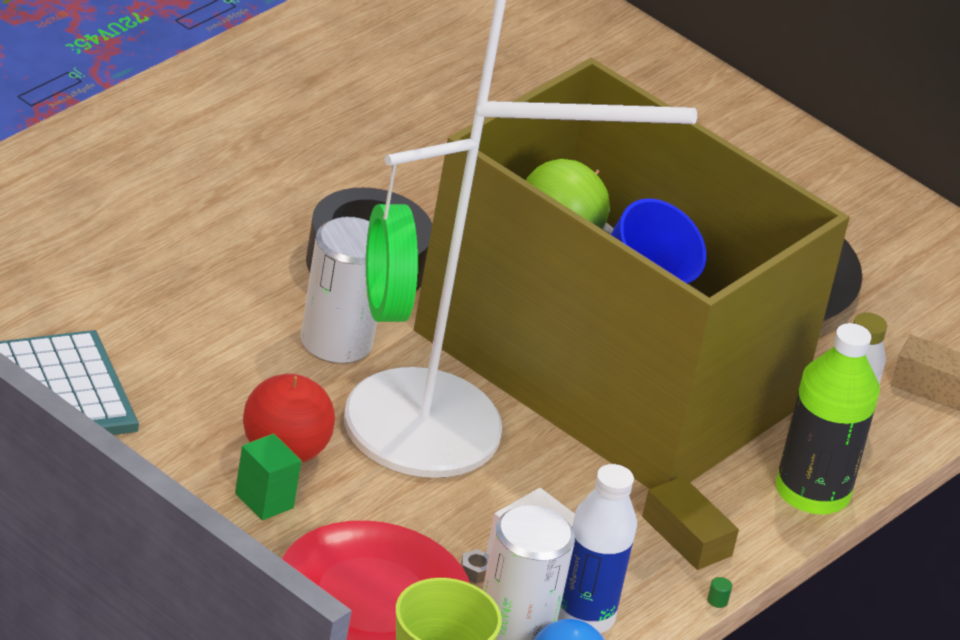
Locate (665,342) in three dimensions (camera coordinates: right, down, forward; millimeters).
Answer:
(160, 19, 3620)

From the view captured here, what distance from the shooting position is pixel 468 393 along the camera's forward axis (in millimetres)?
3753

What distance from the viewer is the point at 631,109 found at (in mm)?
3453

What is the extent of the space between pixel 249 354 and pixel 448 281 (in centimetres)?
24.4

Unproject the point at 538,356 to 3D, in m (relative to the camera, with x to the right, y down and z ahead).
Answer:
(0.052, 0.032, 3.736)

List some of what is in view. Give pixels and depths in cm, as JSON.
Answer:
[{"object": "block", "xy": [690, 523], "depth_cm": 363.2}]

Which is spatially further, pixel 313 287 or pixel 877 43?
pixel 877 43

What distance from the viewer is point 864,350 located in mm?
3630

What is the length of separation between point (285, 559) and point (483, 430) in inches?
10.29

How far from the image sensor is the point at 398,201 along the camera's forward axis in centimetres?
390.3

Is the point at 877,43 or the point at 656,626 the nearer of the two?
the point at 656,626

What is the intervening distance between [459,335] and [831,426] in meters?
0.362

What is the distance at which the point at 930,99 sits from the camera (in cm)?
408.2

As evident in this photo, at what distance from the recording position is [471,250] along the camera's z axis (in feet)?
12.263

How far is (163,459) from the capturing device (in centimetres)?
364.3

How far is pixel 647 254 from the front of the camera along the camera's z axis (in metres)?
3.757

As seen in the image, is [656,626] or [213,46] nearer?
[656,626]

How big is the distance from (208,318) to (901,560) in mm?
917
